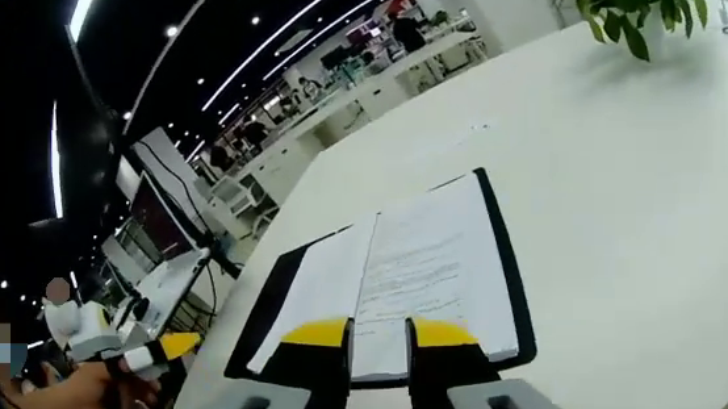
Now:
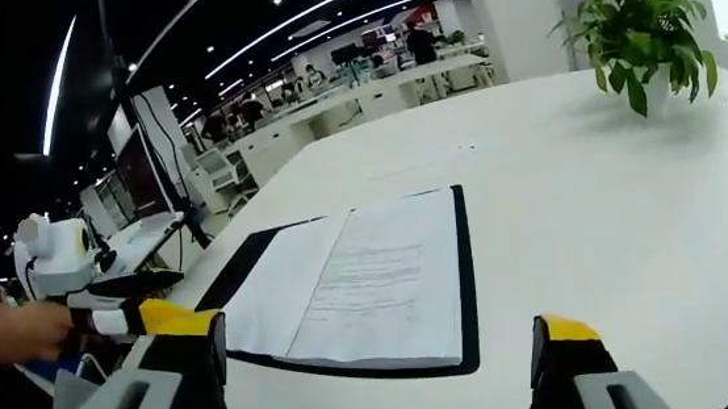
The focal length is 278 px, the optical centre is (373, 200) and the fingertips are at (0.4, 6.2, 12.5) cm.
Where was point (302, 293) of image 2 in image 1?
[345, 309]
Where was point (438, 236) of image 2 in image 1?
[471, 225]
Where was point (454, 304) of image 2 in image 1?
[501, 294]
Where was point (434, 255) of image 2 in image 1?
[471, 246]
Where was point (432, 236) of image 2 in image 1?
[465, 226]
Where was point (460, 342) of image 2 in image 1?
[514, 332]
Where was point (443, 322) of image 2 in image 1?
[494, 315]
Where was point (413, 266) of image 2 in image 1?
[452, 261]
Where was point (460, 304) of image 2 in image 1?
[507, 292]
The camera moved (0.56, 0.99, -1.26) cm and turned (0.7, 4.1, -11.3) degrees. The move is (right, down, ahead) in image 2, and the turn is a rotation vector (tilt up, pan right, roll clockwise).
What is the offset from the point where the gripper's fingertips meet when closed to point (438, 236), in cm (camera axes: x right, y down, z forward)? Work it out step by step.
In image 1: (471, 225)
Lens distortion: small
With the camera's turn undone = (471, 225) rotated by (-0.7, -4.1, 11.3) degrees = (442, 244)
Shift in y = 244 - 236 = 8 px, too small to triangulate
Depth by eye ≈ 35.3 cm
Right of the camera ≈ 8.5 cm
Down from the camera ≈ 4.7 cm
From the fingertips = (right, down, depth) - fingertips = (8.5, 4.7, 35.3) - (0.4, 6.2, 12.5) = (8.1, -1.5, 22.8) cm
Between the fingers? no
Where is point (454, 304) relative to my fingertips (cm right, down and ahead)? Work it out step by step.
In image 1: (501, 294)
Lens distortion: too large to triangulate
Depth by eye ≈ 25.1 cm
Right of the camera ≈ 7.9 cm
Down from the camera ≈ 10.2 cm
From the fingertips = (right, down, depth) - fingertips = (7.9, 10.2, 25.1) - (0.4, 6.2, 12.5) = (7.5, 4.0, 12.6) cm
Between the fingers? no
